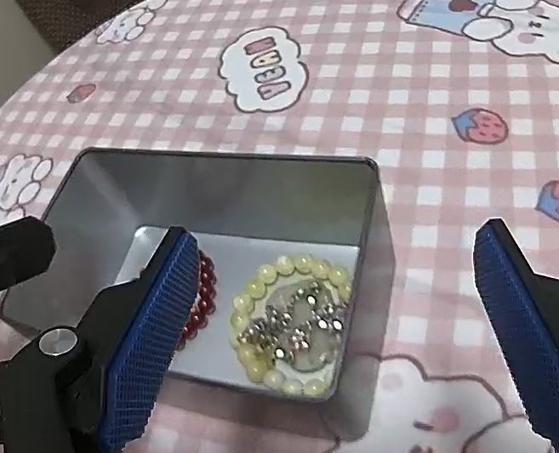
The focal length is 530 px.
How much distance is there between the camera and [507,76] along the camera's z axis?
29.1cm

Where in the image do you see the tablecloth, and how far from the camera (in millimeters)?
(554, 97), 272 millimeters

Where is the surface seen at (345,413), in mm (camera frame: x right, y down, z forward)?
(21, 65, 173)

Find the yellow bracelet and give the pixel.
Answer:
(289, 274)

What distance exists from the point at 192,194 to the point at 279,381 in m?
0.095

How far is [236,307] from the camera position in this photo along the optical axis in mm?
245

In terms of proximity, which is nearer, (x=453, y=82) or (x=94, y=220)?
(x=94, y=220)

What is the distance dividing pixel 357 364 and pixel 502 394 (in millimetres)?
70

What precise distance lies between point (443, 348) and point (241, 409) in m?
0.089

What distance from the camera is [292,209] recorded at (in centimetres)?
23.7

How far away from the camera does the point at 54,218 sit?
229mm

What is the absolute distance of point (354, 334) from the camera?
0.167 meters

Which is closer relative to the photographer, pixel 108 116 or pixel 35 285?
pixel 35 285

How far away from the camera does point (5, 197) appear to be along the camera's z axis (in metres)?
0.348

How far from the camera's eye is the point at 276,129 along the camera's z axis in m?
0.317

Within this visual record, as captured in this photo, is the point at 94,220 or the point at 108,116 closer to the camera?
the point at 94,220

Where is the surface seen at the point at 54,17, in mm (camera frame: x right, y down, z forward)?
(-504, -429, 1012)

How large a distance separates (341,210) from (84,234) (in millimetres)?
127

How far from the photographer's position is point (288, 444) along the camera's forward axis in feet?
0.691
